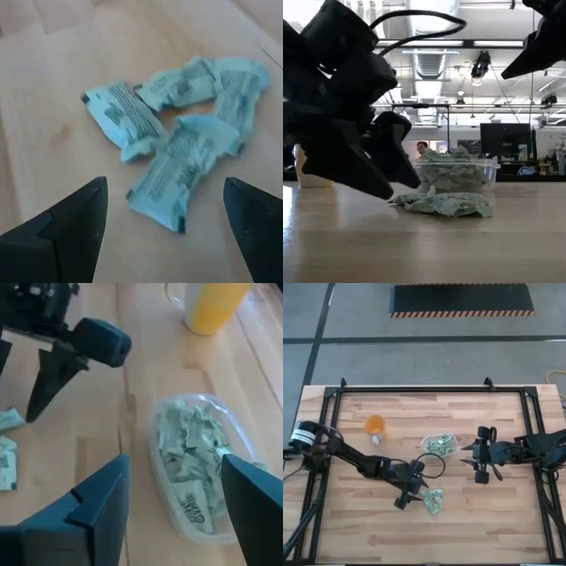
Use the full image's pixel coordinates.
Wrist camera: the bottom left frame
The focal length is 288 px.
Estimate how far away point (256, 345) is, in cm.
46.1
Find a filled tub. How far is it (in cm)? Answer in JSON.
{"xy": [193, 471], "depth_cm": 25.2}
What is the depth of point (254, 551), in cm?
8.2
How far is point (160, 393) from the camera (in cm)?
35.5
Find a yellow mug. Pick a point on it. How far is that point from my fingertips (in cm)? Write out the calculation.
Where the fingertips would meet: pixel (183, 471), depth ≈ 10.9 cm
Yellow mug: pixel (218, 296), depth ≈ 37.7 cm
Ahead = object depth − fingertip depth = 37.7 − 10.9 = 26.8 cm
Right of the fingertips ≈ 7.2 cm
Down from the fingertips ≈ -18.4 cm
Straight-line distance = √(ahead² + right² + down²) = √(26.8² + 7.2² + (-18.4)²) = 33.3 cm
